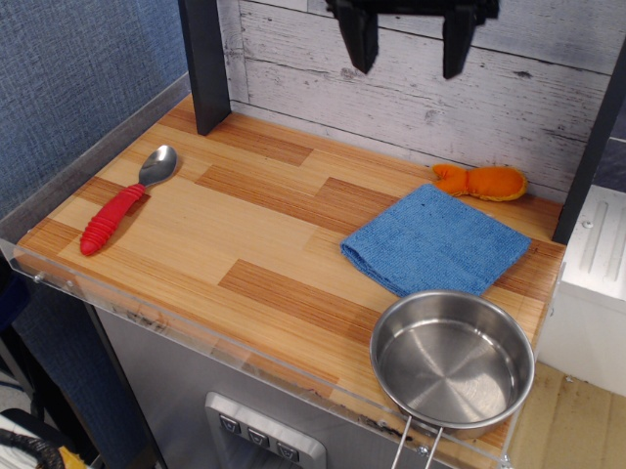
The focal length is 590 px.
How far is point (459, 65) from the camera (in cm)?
35.3
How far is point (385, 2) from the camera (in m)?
0.34
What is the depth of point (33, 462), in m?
0.26
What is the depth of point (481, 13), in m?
0.33
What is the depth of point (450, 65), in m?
0.35
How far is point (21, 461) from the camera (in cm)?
25.6
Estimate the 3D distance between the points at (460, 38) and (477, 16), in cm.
1.5
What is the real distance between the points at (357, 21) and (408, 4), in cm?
3.1
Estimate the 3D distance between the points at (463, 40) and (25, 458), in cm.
30.5
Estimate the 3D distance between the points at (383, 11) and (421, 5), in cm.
2.3
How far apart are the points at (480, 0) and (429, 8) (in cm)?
2.8
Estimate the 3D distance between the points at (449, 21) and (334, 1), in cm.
7.2
